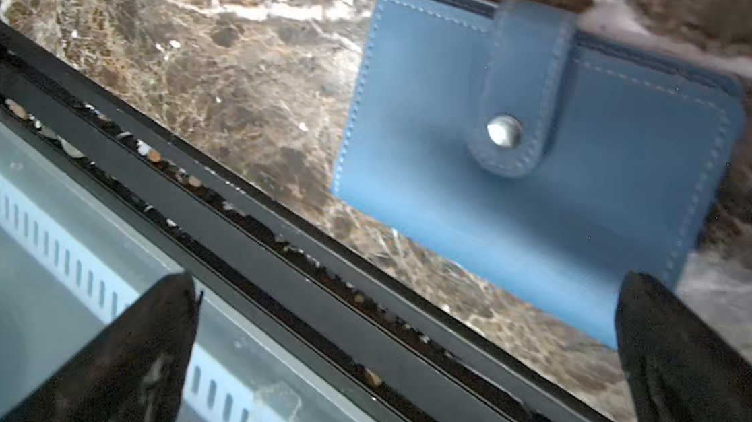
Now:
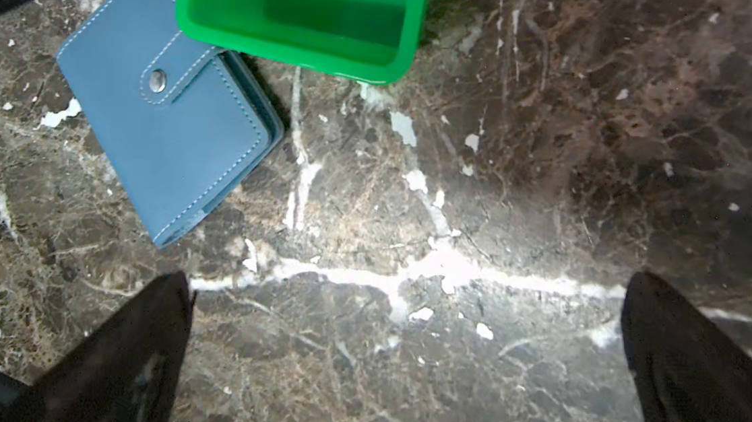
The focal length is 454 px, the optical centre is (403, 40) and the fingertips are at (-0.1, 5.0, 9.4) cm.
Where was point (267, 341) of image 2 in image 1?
[354, 84]
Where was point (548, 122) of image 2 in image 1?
out of view
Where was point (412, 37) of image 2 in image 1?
out of view
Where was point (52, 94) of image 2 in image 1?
out of view
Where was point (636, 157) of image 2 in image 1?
out of view
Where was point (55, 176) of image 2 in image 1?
out of view
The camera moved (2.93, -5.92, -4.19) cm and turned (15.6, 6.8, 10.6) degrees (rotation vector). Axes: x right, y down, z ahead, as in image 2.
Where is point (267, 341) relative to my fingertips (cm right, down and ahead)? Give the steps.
In image 1: (354, 84)
Lens distortion: small, but non-square pixels can throw off triangulation
Estimated depth ≈ 20.1 cm
Right of the camera ≈ -6.0 cm
Down from the camera ≈ 12.5 cm
From the fingertips = (right, down, depth) − fingertips = (-6.0, 12.5, 20.1) − (-0.1, 5.0, 9.4) = (-5.9, 7.5, 10.7) cm
Between the fingers? no
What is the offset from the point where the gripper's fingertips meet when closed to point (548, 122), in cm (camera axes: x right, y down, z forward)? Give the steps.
In image 1: out of view, so can't triangulate
Estimated depth ≈ 16.8 cm
Right of the camera ≈ 5.4 cm
Down from the camera ≈ 2.8 cm
From the fingertips = (right, down, depth) − fingertips = (5.4, 2.8, 16.8) − (-0.1, 5.0, 9.4) = (5.5, -2.2, 7.4) cm
Between the fingers? no
